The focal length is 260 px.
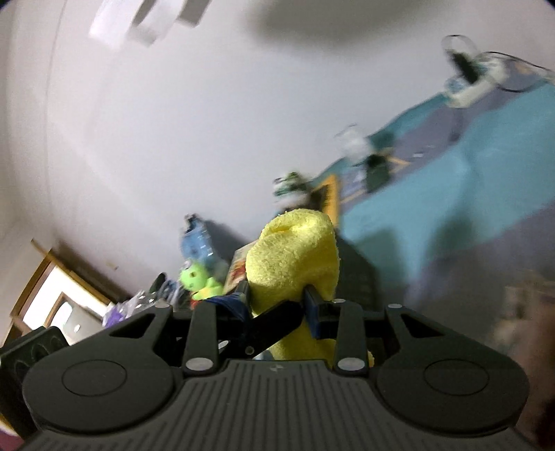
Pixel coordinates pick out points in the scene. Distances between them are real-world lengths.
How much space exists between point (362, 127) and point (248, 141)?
310 mm

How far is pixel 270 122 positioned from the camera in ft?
2.086

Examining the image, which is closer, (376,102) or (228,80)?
(376,102)

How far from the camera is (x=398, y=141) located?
21.24 inches

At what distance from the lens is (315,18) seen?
41.8 centimetres

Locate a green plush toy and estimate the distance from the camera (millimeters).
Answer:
[201,281], 801 millimeters

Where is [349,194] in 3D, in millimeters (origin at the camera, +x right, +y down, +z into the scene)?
(167, -78, 591)

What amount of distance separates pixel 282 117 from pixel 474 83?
470 mm

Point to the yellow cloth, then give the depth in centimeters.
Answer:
(295, 257), 14.3 centimeters

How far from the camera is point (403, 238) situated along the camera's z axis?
36.6cm

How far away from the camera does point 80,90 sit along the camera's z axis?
633mm

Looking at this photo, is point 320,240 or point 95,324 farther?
point 95,324

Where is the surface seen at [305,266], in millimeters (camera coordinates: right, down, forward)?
(15, 22, 144)

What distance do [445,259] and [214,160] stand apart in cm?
67.9

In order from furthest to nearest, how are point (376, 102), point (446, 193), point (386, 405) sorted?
1. point (376, 102)
2. point (446, 193)
3. point (386, 405)

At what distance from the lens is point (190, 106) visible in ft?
2.096

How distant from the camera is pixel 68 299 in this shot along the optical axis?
2.608 meters

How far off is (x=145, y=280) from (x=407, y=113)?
1.646 meters

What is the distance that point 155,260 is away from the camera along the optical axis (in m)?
1.271
